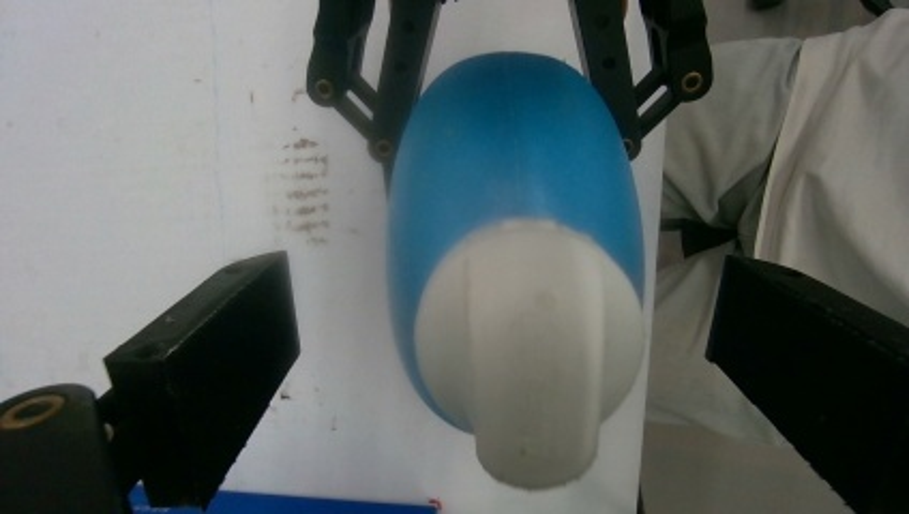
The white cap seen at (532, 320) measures 2.8 cm across.
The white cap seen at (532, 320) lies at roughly 5.1 cm from the camera.
